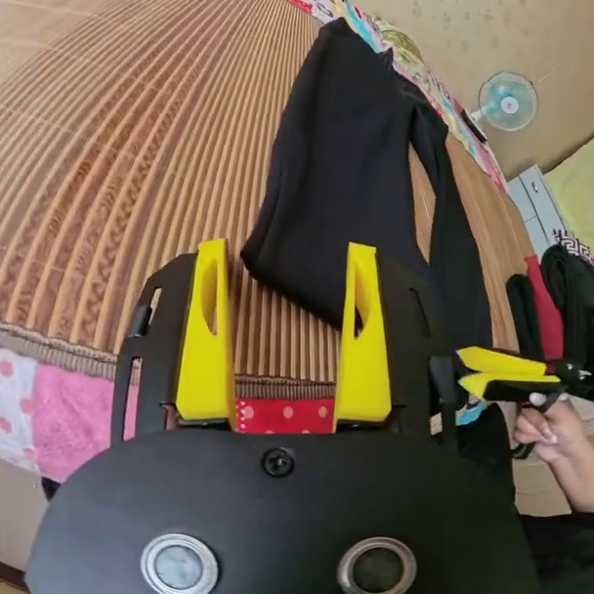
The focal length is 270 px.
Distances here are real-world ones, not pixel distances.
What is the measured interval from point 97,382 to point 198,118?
0.806 ft

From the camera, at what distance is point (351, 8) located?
32.16 inches

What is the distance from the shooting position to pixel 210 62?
0.25 meters

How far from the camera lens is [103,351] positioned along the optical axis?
0.14 metres

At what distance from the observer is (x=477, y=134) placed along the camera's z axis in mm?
1285

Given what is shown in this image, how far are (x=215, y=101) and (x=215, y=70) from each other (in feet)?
0.21

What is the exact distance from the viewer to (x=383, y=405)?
0.07 metres

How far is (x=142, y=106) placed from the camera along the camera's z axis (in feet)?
0.63

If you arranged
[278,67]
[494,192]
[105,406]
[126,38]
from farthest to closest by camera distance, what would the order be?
1. [494,192]
2. [278,67]
3. [126,38]
4. [105,406]

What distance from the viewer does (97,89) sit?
0.17 metres

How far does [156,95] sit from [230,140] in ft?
0.30

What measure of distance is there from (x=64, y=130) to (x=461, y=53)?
1.95 metres

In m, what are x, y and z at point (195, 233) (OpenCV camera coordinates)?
(-0.077, -0.046, 0.198)

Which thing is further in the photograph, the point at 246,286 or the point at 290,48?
the point at 290,48

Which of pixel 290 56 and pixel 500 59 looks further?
pixel 500 59

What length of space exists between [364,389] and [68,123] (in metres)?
0.27

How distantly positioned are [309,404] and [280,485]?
0.17m

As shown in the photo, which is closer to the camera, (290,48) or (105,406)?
(105,406)

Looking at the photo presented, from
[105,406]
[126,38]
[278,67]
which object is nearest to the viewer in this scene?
[105,406]

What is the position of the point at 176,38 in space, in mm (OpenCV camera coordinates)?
(-158, -322, 232)

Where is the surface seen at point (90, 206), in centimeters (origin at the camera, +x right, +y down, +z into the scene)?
(-14.5, -5.7, 15.5)

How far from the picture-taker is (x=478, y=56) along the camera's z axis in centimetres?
102.9

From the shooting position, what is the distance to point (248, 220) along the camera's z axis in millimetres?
225
